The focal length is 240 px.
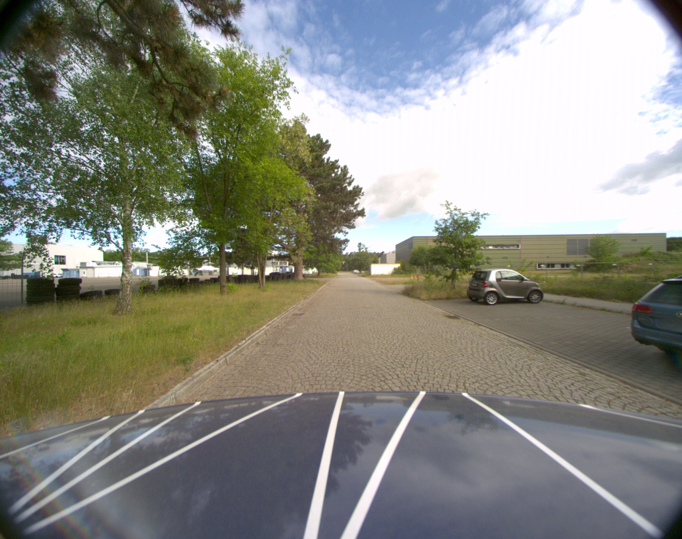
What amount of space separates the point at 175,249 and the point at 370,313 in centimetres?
1120

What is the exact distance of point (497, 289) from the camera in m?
10.2

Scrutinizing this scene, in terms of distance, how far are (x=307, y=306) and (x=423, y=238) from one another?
195 feet

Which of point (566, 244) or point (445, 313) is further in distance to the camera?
point (566, 244)

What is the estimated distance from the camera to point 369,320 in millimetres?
7995

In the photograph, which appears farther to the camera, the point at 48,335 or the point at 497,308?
the point at 497,308

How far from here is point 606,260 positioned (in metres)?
47.2

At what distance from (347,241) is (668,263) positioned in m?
64.6

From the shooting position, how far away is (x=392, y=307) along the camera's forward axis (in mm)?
10630

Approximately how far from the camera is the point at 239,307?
905cm

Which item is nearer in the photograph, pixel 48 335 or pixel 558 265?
pixel 48 335

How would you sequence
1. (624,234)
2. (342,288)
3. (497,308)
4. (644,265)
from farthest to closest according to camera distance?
1. (624,234)
2. (644,265)
3. (342,288)
4. (497,308)

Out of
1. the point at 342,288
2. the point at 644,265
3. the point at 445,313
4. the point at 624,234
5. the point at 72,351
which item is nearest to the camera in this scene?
the point at 72,351

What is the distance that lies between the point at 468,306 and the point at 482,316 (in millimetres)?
2313

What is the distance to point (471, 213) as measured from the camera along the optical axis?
1341cm

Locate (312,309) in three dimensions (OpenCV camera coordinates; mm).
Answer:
(-1332, 1656, 10676)

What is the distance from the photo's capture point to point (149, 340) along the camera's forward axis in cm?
458

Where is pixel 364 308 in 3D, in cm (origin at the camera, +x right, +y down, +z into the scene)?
(100, 158, 1055)

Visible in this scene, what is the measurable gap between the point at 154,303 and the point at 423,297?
41.2 feet

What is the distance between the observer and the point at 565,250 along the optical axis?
212 feet

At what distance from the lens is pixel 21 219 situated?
6199mm

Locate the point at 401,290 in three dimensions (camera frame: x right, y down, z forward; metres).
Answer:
(4.72, 1.47, 19.13)

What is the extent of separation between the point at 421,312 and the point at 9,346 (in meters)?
10.7
